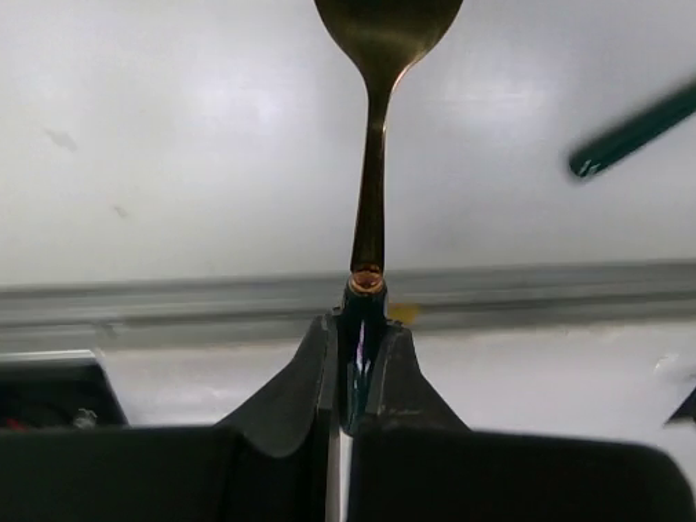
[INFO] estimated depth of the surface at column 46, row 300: 28.9 centimetres.
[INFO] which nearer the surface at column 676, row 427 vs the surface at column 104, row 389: The surface at column 104, row 389.
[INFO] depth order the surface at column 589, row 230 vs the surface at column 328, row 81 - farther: The surface at column 589, row 230.
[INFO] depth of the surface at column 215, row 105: 22.8 centimetres.
